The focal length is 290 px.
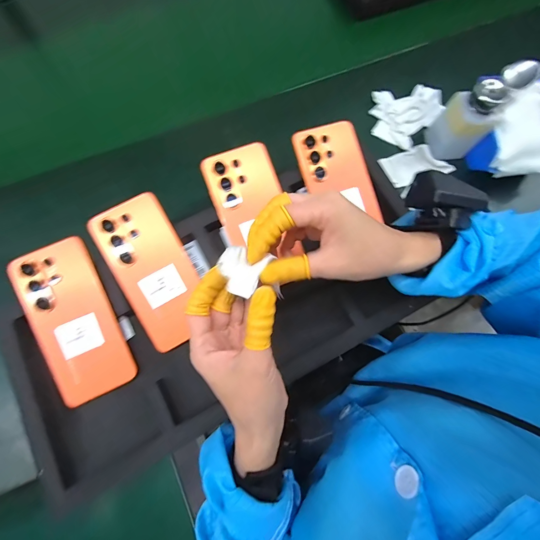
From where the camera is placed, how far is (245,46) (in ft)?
2.189

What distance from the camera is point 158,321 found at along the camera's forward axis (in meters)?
0.321

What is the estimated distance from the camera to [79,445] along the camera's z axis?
301mm

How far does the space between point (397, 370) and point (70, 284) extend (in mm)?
370

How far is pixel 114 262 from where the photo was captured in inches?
12.51

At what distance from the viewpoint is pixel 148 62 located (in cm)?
70.1

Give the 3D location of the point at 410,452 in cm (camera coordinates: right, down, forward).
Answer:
(10.5, 13.7, 21.3)

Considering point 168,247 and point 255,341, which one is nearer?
point 255,341

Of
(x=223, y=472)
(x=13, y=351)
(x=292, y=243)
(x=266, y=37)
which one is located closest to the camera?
(x=223, y=472)

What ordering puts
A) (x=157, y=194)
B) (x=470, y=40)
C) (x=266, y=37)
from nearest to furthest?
(x=157, y=194)
(x=470, y=40)
(x=266, y=37)

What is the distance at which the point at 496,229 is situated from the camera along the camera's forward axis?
261 millimetres

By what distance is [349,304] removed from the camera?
32.6 cm

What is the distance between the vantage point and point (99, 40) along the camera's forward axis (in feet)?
2.153

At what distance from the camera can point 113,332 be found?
1.036 feet

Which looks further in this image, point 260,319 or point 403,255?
point 403,255

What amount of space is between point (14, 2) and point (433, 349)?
0.956 metres

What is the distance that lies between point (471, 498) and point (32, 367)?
399mm

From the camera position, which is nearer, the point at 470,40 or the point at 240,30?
the point at 470,40

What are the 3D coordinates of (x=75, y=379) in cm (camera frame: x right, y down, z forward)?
(-21.0, 11.9, 30.8)

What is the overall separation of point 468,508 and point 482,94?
0.418 metres

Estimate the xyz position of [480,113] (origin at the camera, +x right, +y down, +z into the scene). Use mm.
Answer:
(263, -195, 357)

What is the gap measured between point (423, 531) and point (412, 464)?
0.045 meters

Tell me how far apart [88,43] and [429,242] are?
33.19 inches
